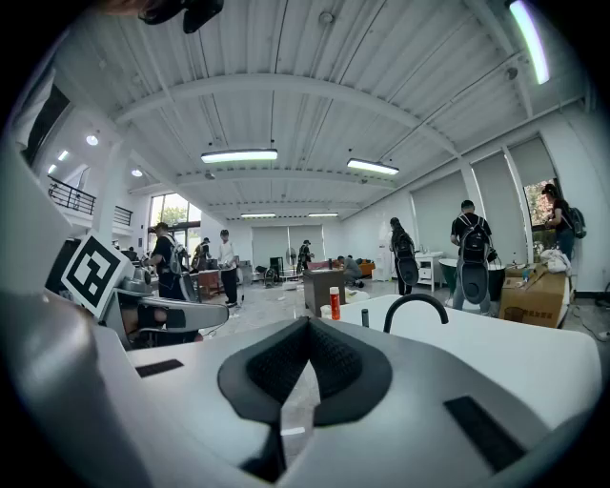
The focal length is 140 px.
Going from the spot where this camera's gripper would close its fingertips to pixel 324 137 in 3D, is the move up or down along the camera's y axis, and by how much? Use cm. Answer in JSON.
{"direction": "up", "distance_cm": 205.1}

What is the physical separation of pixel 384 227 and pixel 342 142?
11.847 ft

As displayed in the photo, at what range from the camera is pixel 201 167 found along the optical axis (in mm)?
2611

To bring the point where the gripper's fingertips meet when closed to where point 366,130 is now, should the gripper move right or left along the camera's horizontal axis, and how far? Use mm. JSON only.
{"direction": "right", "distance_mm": 1080}

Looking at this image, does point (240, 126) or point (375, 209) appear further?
point (375, 209)

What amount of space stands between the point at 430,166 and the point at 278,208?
197.36 inches

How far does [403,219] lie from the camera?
414.5cm

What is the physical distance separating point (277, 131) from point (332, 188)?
2.75 m

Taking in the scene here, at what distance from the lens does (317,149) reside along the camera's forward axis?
103.08 inches

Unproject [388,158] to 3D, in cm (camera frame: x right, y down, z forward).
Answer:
(195.8, -209.2, 289.7)

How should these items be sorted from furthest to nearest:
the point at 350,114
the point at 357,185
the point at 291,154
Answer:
1. the point at 357,185
2. the point at 291,154
3. the point at 350,114

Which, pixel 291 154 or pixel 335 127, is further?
pixel 291 154

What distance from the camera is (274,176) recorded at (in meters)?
3.18

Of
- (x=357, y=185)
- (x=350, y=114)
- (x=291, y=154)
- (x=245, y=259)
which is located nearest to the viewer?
(x=350, y=114)

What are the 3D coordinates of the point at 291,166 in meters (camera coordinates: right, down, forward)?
(-0.374, -1.883, 3.164)

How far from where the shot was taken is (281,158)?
284.3cm

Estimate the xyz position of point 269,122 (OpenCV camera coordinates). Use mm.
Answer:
(-602, -1968, 1855)

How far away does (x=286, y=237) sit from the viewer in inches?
239.37

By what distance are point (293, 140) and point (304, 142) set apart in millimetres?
224

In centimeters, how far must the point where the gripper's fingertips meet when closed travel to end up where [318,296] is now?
215.9

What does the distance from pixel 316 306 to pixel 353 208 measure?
15.632 feet

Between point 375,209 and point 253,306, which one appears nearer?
point 253,306

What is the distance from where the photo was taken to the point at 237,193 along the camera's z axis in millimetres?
4183

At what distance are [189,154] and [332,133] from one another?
2821mm

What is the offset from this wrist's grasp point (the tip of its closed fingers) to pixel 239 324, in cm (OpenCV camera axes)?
(-119.0, 135.5, 214.4)

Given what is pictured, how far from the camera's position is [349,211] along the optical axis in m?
6.23

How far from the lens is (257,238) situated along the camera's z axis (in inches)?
231.19
